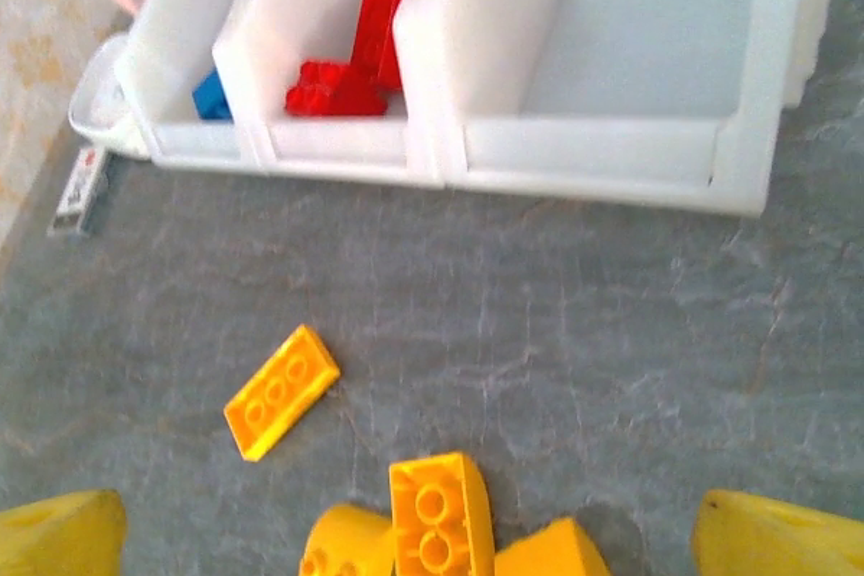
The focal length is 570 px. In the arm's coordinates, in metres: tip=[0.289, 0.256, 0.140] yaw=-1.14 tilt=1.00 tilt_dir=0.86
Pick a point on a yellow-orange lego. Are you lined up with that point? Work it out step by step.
Yellow-orange lego: pixel (442, 523)
Going straight down, the gripper lands at: (611, 536)
Offset right in the image ≈ -0.054 m
Offset up in the image ≈ 0.005 m
Image right, in the arm's axes = (cos(yaw), sin(yaw)) = (cos(-1.14), sin(-1.14)) = (0.418, -0.909)
Image up, in the arm's axes = (-sin(yaw), cos(yaw)) = (0.909, 0.418)
Move = offset right × image right + offset up × image up = -0.054 × (0.418, -0.909) + 0.005 × (0.909, 0.418) = (-0.018, 0.051) m
Target = tip + move = (0.289, 0.256) + (-0.018, 0.051) = (0.271, 0.307) m
Length of the move = √((-0.018)² + 0.051²) = 0.054 m
Lined up (within 0.02 m)? 0.054 ≥ 0.02, so no
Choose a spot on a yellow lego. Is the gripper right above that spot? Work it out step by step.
Yellow lego: pixel (302, 368)
Going straight down, the gripper lands at: (611, 536)
Offset right in the image ≈ -0.133 m
Offset up in the image ≈ 0.078 m
Image right, in the arm's axes = (cos(yaw), sin(yaw)) = (cos(-1.14), sin(-1.14)) = (0.418, -0.909)
Image up, in the arm's axes = (-sin(yaw), cos(yaw)) = (0.909, 0.418)
Move = offset right × image right + offset up × image up = -0.133 × (0.418, -0.909) + 0.078 × (0.909, 0.418) = (0.015, 0.154) m
Target = tip + move = (0.289, 0.256) + (0.015, 0.154) = (0.304, 0.410) m
Length of the move = √(0.015² + 0.154²) = 0.155 m
Lined up (within 0.02 m)? 0.155 ≥ 0.02, so no
